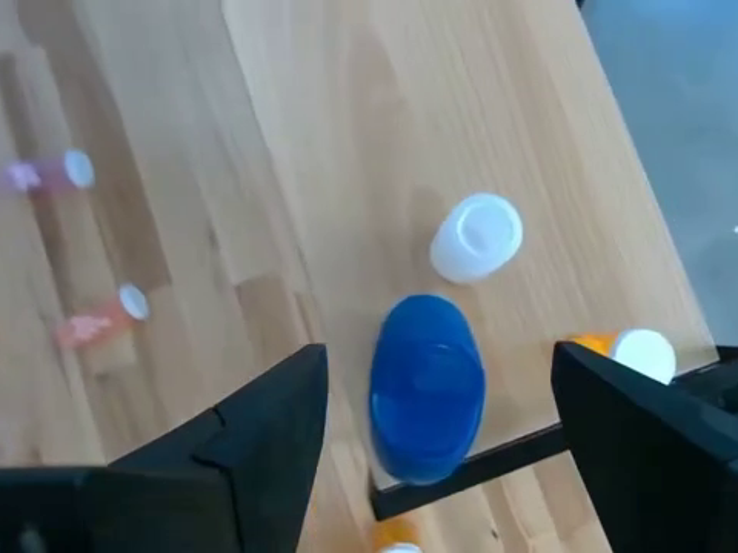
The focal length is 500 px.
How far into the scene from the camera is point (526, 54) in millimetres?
278

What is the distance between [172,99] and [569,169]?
32.9cm

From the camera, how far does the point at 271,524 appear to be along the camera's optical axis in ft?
0.238

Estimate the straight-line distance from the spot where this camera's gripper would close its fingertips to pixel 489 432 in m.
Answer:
0.165

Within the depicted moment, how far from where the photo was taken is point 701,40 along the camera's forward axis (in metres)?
1.305

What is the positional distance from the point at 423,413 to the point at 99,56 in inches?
16.84

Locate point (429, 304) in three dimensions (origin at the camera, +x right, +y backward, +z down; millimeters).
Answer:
(24, -190, 11)

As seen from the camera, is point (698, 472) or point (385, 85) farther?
point (385, 85)

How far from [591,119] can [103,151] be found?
0.373 meters

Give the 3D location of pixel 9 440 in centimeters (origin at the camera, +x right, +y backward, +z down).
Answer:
(-27.2, -39.3, 12.4)

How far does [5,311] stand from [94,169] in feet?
0.426

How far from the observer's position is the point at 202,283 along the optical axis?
1.343 feet

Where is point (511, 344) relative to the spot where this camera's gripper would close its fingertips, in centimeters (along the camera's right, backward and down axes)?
(5.8, -15.1, 1.7)

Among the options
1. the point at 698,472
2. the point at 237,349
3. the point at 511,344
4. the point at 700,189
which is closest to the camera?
the point at 698,472

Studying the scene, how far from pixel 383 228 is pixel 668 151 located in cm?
130.7

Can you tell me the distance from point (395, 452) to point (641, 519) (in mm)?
102

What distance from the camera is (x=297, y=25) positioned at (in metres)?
0.278

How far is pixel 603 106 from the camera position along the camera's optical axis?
275 millimetres

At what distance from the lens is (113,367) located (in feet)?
1.314

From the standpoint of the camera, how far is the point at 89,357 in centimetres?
40.1

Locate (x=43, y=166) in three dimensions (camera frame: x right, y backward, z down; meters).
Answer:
(-0.262, -0.418, -0.089)

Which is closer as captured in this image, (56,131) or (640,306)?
(640,306)

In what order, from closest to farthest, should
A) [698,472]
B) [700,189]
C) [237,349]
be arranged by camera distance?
[698,472] → [237,349] → [700,189]

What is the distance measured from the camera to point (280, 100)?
0.274 metres

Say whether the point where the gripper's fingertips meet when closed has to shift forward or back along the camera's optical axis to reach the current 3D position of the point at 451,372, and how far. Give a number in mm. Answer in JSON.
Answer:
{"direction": "forward", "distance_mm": 60}

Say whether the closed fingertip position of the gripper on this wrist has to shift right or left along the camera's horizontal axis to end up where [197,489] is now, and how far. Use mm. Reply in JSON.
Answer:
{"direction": "left", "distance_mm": 35}

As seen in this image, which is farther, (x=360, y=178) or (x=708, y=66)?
(x=708, y=66)
